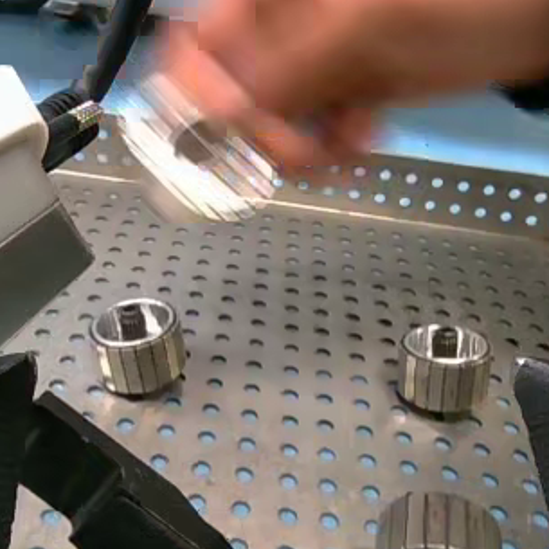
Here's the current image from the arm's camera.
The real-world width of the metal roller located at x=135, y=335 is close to 1 in.
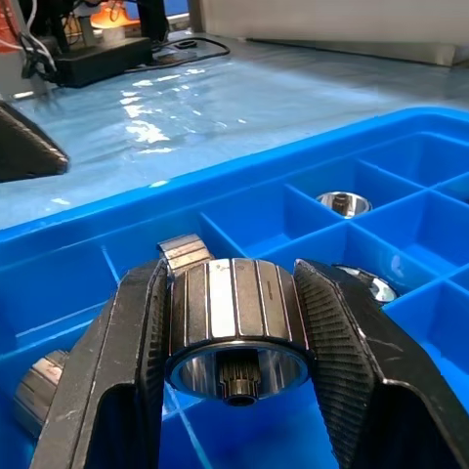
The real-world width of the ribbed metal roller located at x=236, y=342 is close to 1 in.
